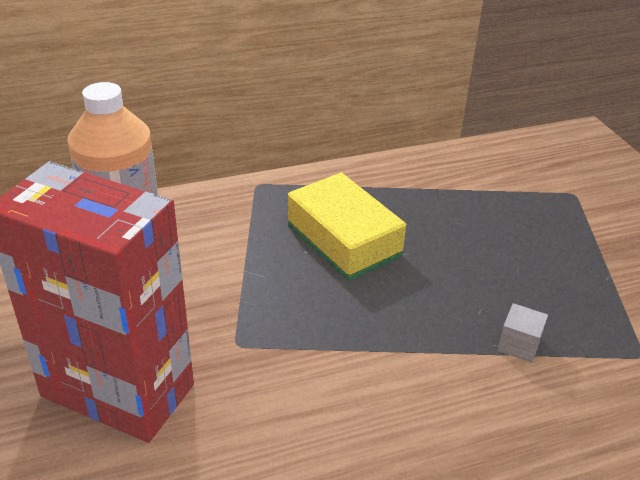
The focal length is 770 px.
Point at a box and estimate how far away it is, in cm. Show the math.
Pixel: (98, 296)
Edges: (14, 311), (183, 292)
Size in pixels = sqrt((183 - 14)^2 + (311 - 292)^2) = 170 px
Actual size ≈ 10.8 cm
Depth = focal length * actual size / size in pixels = 770 * 10.8 / 170 = 48.9 cm
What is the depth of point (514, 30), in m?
2.973
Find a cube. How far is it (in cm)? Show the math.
Pixel: (522, 332)
Edges: (514, 356), (529, 309)
Size in pixels = sqrt((529 - 514)^2 + (356 - 309)^2) = 49 px
Actual size ≈ 3.8 cm
Depth = focal length * actual size / size in pixels = 770 * 3.8 / 49 = 59.7 cm
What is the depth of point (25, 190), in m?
0.462
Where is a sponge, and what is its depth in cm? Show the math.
Pixel: (346, 225)
Edges: (305, 186), (387, 262)
Size in pixels = sqrt((387 - 305)^2 + (262 - 186)^2) = 112 px
Actual size ≈ 10.1 cm
Depth = focal length * actual size / size in pixels = 770 * 10.1 / 112 = 69.4 cm
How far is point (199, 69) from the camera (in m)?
1.018
